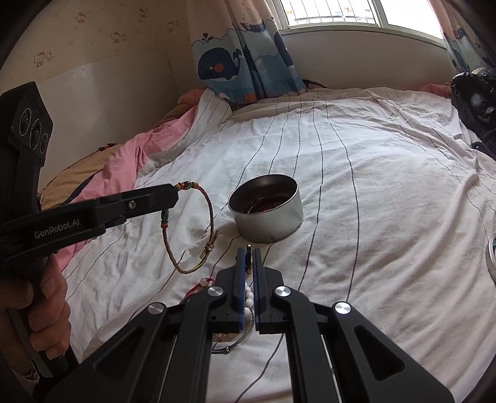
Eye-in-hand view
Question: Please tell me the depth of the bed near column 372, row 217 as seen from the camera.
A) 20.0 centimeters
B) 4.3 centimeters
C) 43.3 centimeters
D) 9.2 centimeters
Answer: A

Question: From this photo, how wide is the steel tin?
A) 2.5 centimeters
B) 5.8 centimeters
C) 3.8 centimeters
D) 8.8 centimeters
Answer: D

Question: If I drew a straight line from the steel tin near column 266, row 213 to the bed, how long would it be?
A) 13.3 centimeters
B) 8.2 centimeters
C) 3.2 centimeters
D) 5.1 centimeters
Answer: A

